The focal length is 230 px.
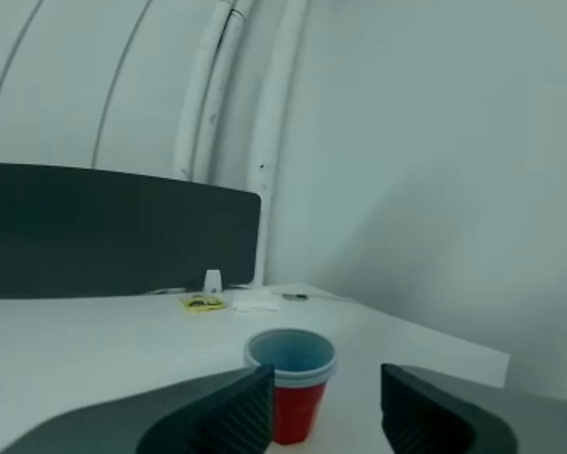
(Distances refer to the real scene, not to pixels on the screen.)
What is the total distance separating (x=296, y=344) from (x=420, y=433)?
0.481ft

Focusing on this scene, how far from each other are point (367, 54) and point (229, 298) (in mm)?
907

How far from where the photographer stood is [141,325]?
1.140 feet

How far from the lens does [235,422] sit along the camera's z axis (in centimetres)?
6.2

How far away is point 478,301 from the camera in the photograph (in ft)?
1.239

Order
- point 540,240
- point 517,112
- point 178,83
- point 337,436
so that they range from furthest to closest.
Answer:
point 178,83 → point 517,112 → point 540,240 → point 337,436

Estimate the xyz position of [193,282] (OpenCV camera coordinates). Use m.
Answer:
(-0.212, 0.126, 0.531)

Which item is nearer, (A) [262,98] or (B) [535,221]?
(B) [535,221]

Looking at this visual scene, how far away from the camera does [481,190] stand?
401mm

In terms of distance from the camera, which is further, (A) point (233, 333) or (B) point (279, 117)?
(B) point (279, 117)

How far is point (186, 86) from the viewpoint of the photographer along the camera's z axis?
0.545m

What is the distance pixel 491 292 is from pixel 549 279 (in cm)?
12.8

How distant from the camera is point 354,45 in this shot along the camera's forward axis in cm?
76.3

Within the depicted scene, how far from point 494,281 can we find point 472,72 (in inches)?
21.09

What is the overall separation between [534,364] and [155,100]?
1088 millimetres

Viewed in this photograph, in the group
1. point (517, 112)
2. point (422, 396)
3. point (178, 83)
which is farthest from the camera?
point (178, 83)

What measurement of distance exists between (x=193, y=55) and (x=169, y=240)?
51.6 cm

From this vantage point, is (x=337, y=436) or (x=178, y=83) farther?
(x=178, y=83)

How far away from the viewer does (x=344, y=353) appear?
307 mm

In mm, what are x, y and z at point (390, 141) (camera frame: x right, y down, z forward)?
(297, -254, 609)

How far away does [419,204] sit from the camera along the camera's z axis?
523mm

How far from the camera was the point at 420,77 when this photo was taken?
0.546m

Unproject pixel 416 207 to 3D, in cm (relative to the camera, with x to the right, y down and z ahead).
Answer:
(33.4, -5.6, 52.9)
